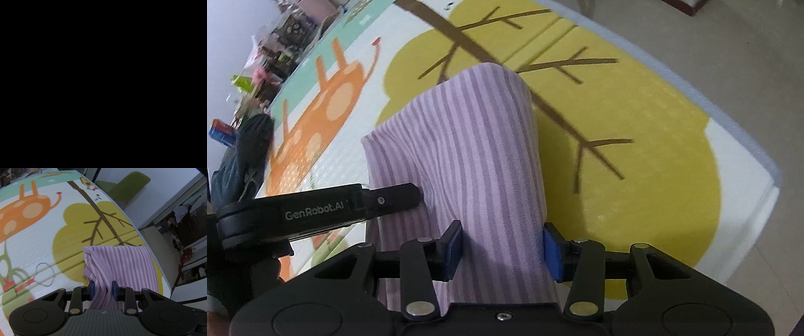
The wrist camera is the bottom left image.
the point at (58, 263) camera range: 19.1 cm
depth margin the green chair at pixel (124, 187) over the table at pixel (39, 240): 64.8 cm
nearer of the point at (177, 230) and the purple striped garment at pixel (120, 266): the purple striped garment at pixel (120, 266)
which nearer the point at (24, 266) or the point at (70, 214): the point at (24, 266)
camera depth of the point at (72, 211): 25.5 cm
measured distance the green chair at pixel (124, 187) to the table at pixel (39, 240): 105.3 cm
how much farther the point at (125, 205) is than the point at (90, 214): 101.2 cm
